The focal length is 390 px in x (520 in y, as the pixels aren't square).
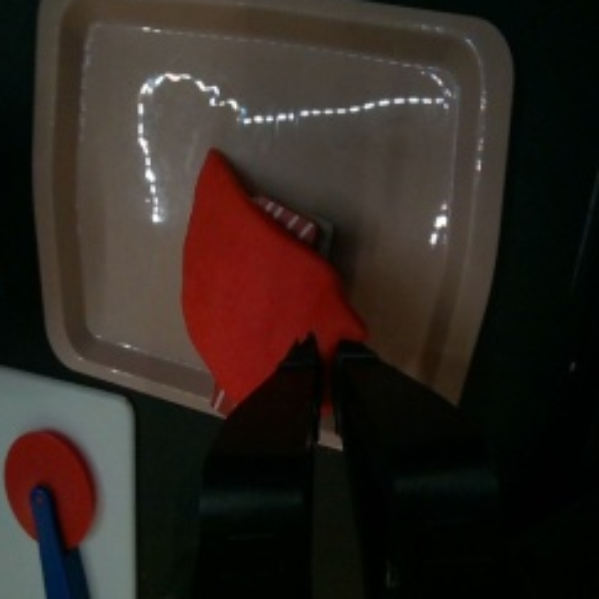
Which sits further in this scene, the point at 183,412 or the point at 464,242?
the point at 183,412

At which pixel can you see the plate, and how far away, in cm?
(136, 65), 18.3 cm

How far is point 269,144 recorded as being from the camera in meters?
0.17

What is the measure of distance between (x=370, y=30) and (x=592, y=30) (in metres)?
0.08

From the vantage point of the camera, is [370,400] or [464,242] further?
[464,242]

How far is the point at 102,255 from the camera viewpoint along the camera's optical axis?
202 mm

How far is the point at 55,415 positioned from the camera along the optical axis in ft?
0.74

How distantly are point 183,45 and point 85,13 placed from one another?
0.167 ft

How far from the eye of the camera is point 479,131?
6.03 inches

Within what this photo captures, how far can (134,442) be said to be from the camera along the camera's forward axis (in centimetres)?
21.5

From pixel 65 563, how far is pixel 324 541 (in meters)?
0.16

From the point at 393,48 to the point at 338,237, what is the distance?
0.06 m

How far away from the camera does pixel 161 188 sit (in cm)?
18.9

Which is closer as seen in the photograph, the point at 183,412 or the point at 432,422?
the point at 432,422

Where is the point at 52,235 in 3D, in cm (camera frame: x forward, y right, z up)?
(20.0, -12.7, 2.5)

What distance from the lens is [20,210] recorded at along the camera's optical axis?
21.2 cm

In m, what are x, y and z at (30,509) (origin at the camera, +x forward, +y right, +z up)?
(0.235, -0.163, -0.096)

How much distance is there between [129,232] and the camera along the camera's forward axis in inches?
7.75
